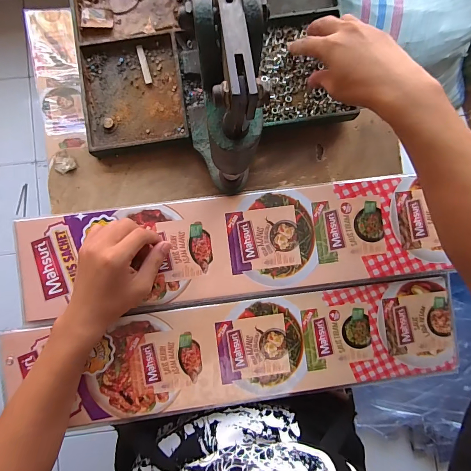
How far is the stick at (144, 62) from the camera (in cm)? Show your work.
Opposite edges: (139, 44), (149, 85)
True size ≈ 5.5 cm
Size in pixels = sqrt((149 - 139)^2 + (85 - 44)^2) = 42 px
Focal length ≈ 320 px
Depth = focal length * true size / size in pixels = 320 * 5.5 / 42 = 41.9 cm
